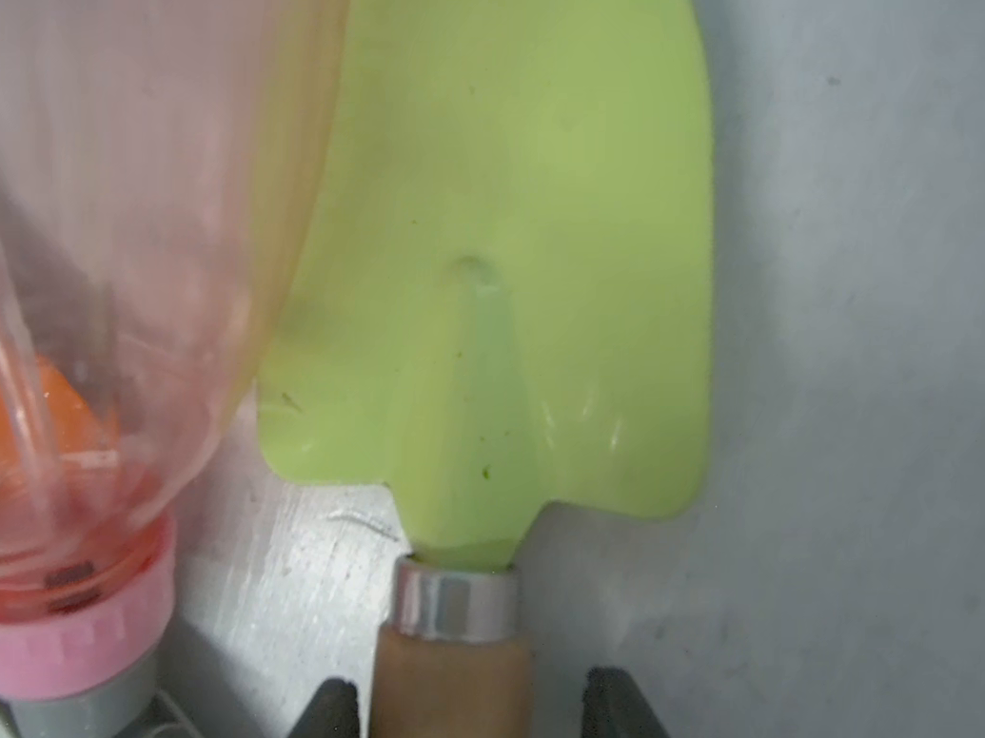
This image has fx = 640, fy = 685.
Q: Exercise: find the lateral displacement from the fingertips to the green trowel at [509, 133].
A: right by 0.5 inches
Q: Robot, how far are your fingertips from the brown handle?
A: 0.4 inches
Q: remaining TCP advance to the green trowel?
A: 1.2 inches
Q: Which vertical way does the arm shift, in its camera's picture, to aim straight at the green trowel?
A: up
